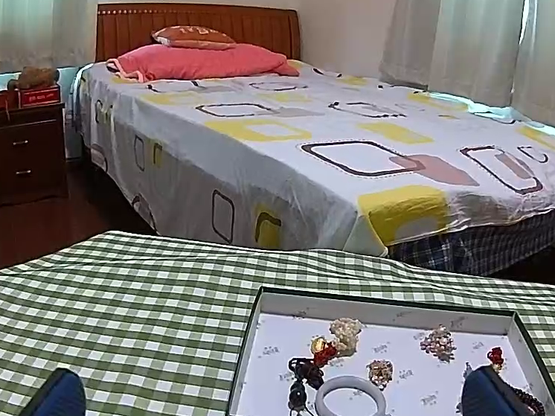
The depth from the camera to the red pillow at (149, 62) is 204.5cm.
